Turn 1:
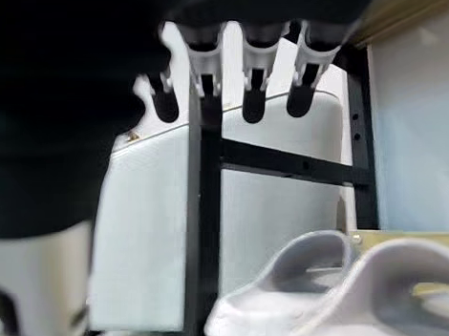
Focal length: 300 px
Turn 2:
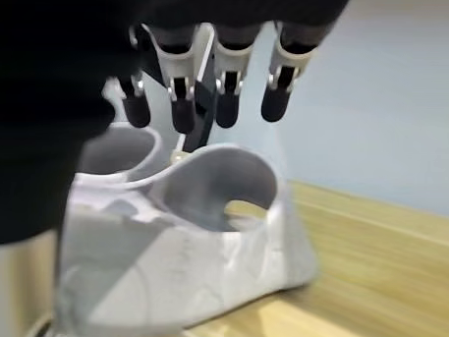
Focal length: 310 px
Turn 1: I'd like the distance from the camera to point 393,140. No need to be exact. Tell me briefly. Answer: Seen from the camera, point 393,140 lies at a depth of 56 centimetres.
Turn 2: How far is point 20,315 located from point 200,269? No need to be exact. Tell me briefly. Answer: In the real scene, point 20,315 and point 200,269 are separated by 8 centimetres, point to point.
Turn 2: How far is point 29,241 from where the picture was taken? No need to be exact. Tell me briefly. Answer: The camera sees point 29,241 at a depth of 6 centimetres.
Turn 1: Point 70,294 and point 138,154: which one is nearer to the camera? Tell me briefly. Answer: Measured from the camera, the closer of point 70,294 and point 138,154 is point 70,294.
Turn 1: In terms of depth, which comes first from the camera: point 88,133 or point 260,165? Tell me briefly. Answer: Weighing point 88,133 against point 260,165 for camera distance, the nearer is point 88,133.
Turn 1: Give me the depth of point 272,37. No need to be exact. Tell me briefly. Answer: From the lens, point 272,37 is about 13 centimetres away.
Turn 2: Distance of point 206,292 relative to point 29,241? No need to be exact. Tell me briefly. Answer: Going straight from point 29,241 to point 206,292 covers 9 centimetres.
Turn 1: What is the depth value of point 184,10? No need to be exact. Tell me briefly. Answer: The depth of point 184,10 is 7 centimetres.
